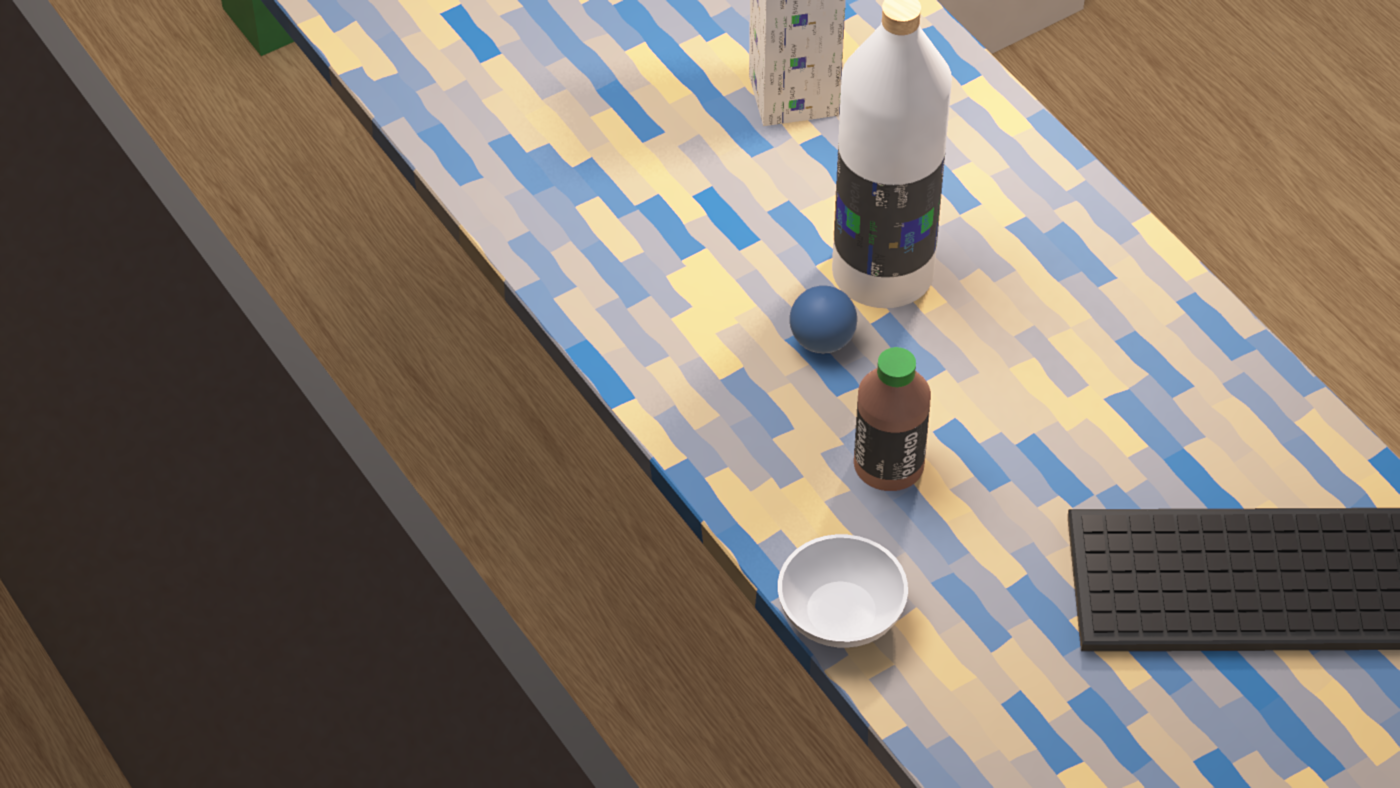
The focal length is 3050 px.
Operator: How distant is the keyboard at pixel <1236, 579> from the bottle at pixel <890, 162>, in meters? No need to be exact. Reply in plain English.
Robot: They're about 0.4 m apart.
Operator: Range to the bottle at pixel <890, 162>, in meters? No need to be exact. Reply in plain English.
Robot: The bottle at pixel <890, 162> sits about 2.4 m away.
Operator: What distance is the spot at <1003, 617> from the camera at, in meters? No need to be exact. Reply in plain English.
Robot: That's 2.4 m.
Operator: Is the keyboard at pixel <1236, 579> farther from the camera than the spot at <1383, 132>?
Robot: No.
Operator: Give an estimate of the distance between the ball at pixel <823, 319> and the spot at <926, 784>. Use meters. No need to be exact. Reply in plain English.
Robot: The distance is about 0.4 m.
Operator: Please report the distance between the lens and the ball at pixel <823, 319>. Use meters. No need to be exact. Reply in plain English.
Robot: Its depth is about 2.5 m.
